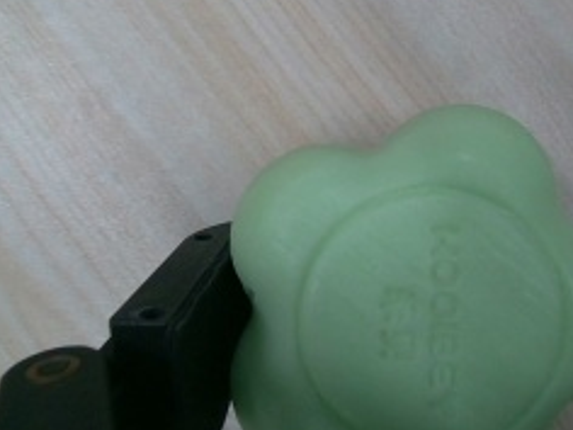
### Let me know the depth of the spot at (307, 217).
70 mm.

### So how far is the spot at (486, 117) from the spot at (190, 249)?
48 mm.

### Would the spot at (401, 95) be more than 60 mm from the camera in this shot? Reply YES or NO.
YES.

